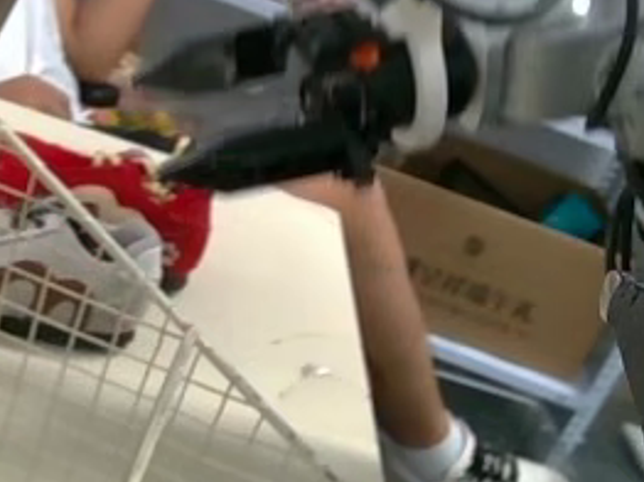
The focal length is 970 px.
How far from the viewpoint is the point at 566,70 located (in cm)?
43.1

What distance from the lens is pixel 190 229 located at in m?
0.580

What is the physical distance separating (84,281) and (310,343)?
0.625 feet

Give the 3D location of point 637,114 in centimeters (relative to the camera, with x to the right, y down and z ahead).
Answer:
(13.5, -5.5, 44.1)

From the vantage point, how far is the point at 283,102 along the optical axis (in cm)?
43.3

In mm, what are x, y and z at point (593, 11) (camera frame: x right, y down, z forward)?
(112, -96, 422)

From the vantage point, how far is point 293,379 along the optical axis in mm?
570

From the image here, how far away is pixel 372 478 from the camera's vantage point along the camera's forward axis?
0.507 metres

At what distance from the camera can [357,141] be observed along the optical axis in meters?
0.412

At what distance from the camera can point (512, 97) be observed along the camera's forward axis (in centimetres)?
43.8

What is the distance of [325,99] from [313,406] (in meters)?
0.203

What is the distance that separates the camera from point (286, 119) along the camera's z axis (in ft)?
1.408

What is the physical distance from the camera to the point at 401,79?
412 mm

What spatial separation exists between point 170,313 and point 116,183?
28.7cm

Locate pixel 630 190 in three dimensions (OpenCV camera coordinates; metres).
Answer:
(0.148, -0.025, 0.493)
